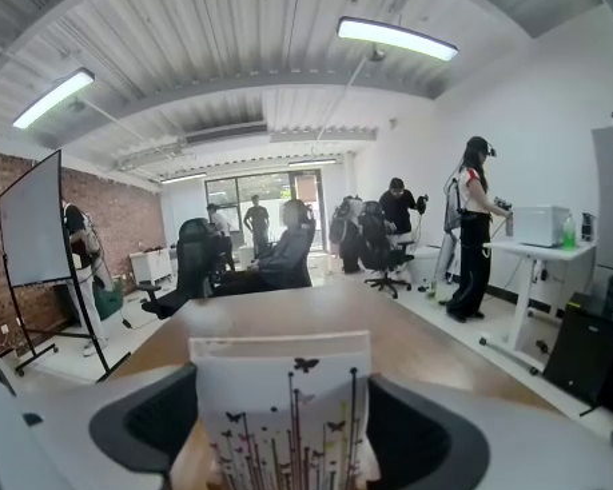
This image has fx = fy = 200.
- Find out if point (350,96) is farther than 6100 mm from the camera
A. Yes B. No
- B
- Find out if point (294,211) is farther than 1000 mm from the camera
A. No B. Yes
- B
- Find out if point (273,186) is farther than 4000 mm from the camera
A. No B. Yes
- B
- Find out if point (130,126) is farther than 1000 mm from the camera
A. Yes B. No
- A
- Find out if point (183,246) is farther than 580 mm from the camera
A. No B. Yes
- B
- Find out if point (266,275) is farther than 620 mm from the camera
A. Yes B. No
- A
